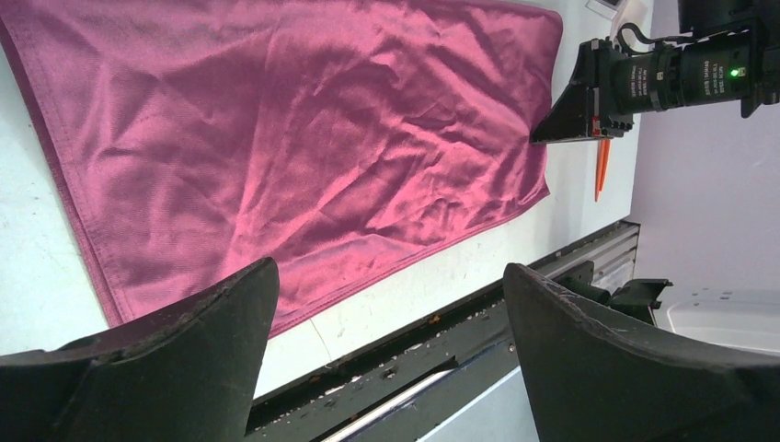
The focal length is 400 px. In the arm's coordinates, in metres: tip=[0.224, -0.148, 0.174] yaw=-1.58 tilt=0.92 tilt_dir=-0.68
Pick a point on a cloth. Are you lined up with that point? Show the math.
Cloth: at (296, 131)
Spot straight below the gripper: (237, 210)
Gap right in the image ≈ 0.047 m
Gap up in the image ≈ 0.054 m
Image right, in the arm's axes = (cos(yaw), sin(yaw)) = (cos(-1.58), sin(-1.58)) = (-0.009, -1.000)
Image up, in the arm's axes = (-sin(yaw), cos(yaw)) = (1.000, -0.009)
Move = gap right × image right + gap up × image up = 0.047 × (-0.009, -1.000) + 0.054 × (1.000, -0.009) = (0.054, -0.047) m
Goal = tip + move = (0.224, -0.148) + (0.054, -0.047) = (0.278, -0.195) m
Length of the move = √(0.054² + (-0.047)²) = 0.072 m
Lined up (within 0.02 m)? 0.072 ≥ 0.02, so no
